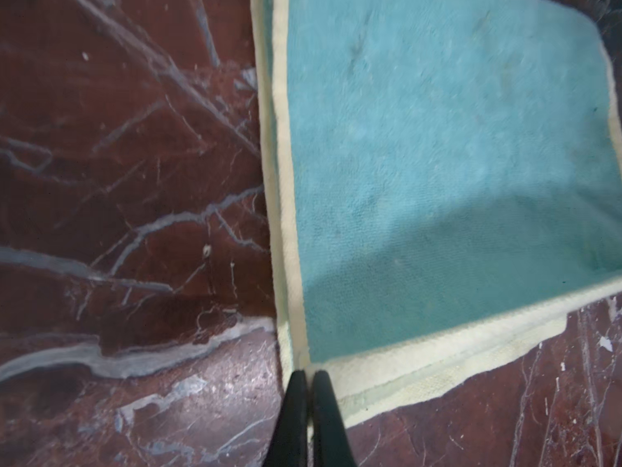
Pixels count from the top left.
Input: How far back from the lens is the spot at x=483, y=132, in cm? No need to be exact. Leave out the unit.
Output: 17
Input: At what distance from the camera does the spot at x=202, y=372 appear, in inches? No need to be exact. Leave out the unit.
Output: 5
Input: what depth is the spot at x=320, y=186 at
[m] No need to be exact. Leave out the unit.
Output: 0.13
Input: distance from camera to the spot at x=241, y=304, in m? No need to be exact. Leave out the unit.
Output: 0.13
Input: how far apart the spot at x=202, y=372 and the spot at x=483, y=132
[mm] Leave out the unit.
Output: 197
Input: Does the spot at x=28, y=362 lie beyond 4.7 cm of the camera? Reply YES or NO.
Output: YES.
